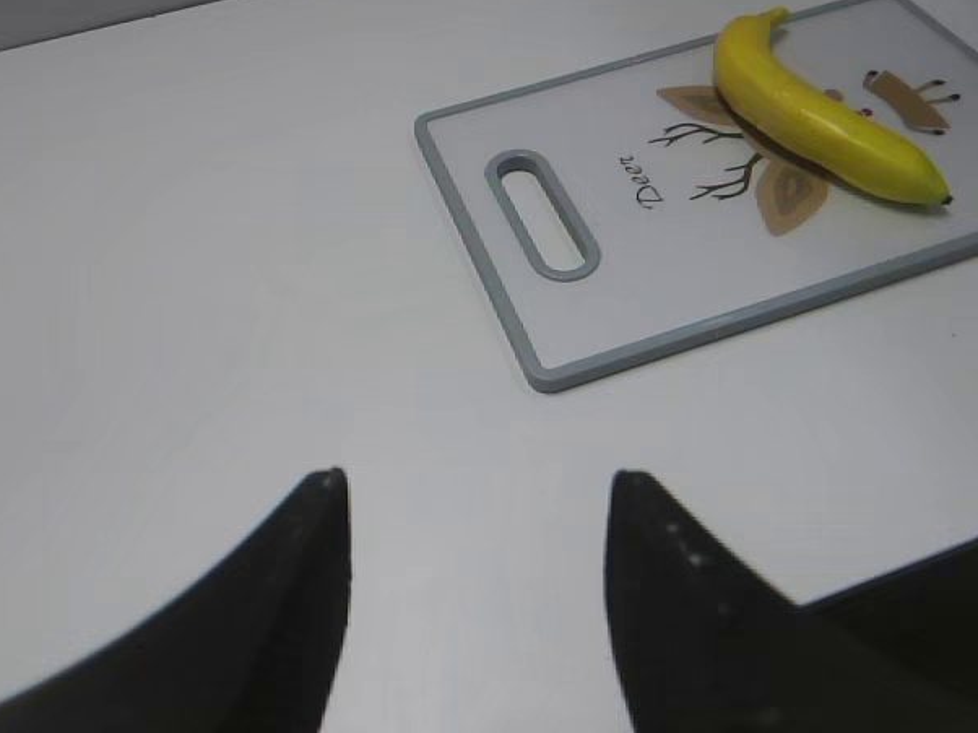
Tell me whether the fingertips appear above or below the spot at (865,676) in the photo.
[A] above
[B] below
A
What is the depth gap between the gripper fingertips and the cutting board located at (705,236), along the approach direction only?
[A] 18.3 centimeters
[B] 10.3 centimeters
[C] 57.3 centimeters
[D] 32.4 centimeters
D
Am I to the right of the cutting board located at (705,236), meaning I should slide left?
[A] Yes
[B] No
B
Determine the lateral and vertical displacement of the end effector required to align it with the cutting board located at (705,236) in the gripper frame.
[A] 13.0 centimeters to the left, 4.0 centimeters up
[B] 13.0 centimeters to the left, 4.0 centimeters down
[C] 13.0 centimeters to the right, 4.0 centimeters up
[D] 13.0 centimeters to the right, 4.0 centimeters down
D
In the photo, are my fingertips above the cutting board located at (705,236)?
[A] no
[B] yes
A
